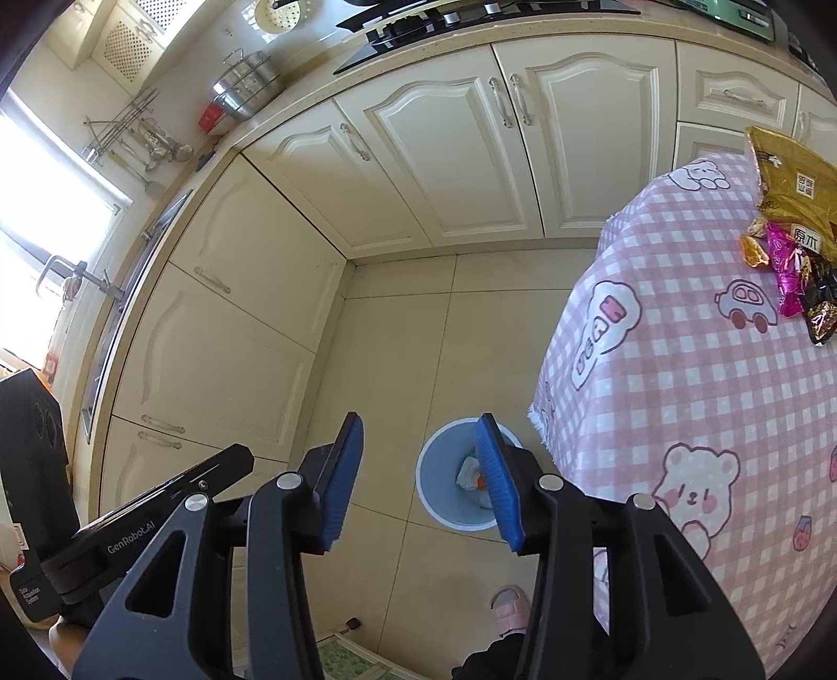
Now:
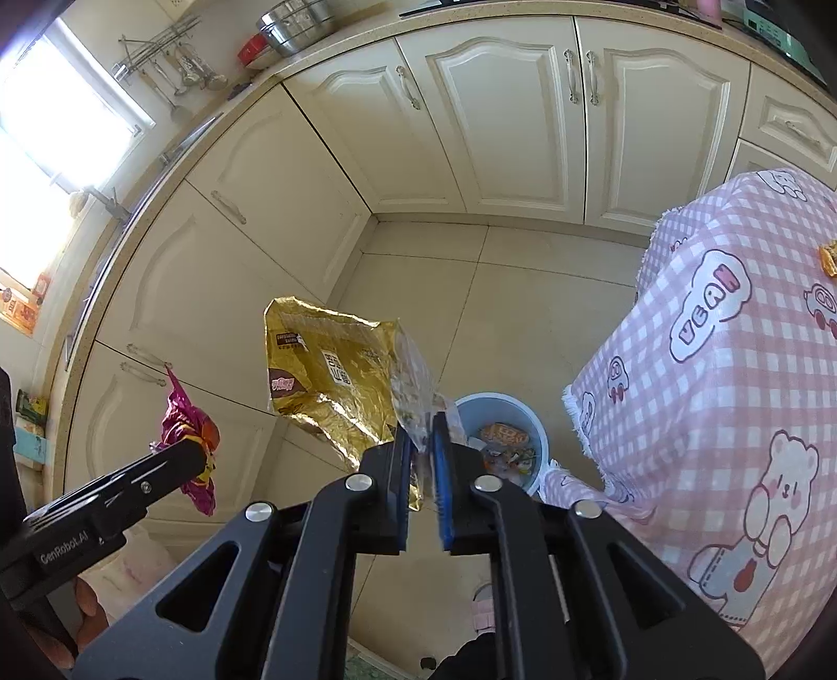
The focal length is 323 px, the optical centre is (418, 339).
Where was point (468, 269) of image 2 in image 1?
[443, 300]
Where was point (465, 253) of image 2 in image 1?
[439, 285]
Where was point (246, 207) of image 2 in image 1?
[228, 277]
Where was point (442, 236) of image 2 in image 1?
[416, 271]
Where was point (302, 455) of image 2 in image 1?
hidden
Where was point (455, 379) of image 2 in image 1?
[444, 406]
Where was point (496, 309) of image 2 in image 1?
[473, 335]
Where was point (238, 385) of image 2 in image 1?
[247, 438]
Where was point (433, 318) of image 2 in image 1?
[417, 352]
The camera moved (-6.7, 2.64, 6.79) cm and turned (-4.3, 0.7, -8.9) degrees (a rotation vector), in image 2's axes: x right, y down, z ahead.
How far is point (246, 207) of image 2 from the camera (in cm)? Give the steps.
Same point in image 1: (228, 277)
Lens distortion: too large to triangulate
Depth by eye ~ 73.0 cm
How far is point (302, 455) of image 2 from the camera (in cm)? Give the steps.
Same point in image 1: hidden, so can't triangulate
Depth by eye ~ 100.3 cm
